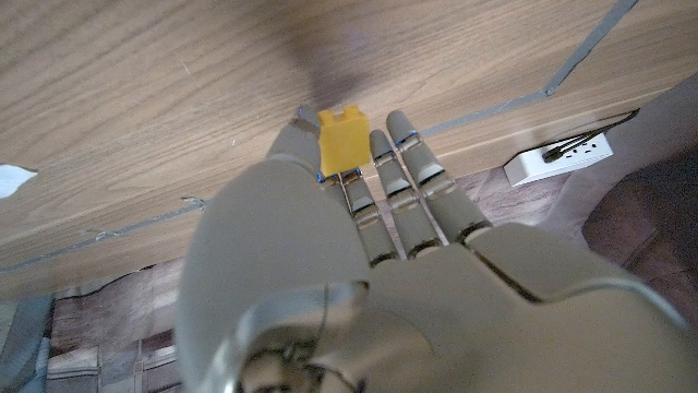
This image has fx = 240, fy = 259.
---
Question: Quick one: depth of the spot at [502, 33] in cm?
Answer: 17.6 centimetres

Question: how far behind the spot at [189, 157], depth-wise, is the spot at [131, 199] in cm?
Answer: 5.1 centimetres

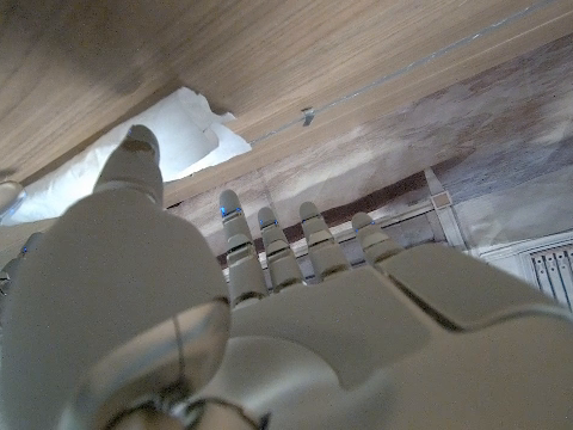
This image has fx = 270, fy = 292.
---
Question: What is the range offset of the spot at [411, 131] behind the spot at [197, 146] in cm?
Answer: 38.9 centimetres

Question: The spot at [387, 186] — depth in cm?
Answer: 56.2 centimetres

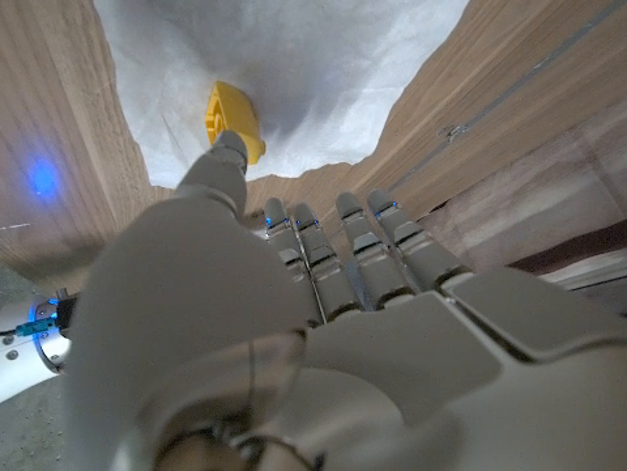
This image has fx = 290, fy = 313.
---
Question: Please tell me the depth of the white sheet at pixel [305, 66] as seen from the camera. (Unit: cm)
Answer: 18.0 centimetres

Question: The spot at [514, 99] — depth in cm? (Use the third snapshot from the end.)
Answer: 26.9 centimetres

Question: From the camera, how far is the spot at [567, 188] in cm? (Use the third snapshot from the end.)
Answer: 48.9 centimetres

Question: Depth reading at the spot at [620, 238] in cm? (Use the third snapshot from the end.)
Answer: 44.4 centimetres

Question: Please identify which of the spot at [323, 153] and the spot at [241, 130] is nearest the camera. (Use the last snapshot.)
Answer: the spot at [241, 130]

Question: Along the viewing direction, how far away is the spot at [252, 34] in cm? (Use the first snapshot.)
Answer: 13.6 centimetres

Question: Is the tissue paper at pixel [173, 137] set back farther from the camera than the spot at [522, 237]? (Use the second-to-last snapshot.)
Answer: no

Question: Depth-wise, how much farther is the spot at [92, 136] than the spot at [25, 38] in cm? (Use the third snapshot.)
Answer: 5.6 centimetres

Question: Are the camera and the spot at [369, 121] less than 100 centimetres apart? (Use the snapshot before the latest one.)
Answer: yes

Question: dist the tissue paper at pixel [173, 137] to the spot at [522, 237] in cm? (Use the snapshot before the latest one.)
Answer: 57.9 centimetres

